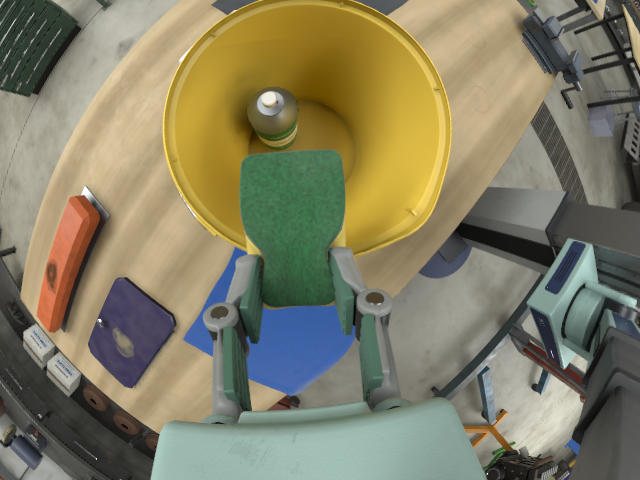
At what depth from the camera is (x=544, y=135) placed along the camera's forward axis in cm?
143.3

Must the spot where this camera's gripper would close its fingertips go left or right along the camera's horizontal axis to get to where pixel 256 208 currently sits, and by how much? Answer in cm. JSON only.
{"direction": "left", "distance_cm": 2.4}

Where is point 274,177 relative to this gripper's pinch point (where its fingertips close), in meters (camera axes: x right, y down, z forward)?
(-0.015, -0.061, 0.017)

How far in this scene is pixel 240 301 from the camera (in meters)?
0.11

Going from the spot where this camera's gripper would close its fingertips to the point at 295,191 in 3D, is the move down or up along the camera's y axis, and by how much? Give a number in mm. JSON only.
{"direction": "up", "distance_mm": 51}

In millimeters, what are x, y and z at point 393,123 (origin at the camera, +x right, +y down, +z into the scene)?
(100, -158, 315)

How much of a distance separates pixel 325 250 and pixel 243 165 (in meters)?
0.07

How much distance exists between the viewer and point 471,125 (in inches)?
18.84

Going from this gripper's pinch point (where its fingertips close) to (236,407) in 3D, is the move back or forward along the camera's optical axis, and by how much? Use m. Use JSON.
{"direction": "back", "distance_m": 0.067}

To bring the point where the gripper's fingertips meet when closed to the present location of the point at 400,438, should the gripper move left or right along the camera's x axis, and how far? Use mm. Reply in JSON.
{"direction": "right", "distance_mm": 29}

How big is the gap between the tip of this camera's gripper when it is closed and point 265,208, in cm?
4.6

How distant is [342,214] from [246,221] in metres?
0.05

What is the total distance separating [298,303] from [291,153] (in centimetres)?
9.2

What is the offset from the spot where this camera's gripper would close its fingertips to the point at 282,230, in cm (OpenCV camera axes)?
(-0.8, -2.8, 0.8)

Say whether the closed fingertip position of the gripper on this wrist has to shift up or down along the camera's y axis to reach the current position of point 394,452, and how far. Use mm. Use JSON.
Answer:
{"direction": "down", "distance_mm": 19}

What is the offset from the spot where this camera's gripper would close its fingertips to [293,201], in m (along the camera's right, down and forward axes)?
(-0.003, -0.045, 0.013)

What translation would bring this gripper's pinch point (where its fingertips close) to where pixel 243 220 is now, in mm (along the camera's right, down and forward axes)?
(-30, -34, 5)

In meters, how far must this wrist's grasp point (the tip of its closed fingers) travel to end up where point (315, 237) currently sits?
0.03

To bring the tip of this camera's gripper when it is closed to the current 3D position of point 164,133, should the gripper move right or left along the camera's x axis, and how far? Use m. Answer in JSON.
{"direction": "left", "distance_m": 0.128}

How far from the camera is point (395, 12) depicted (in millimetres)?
410
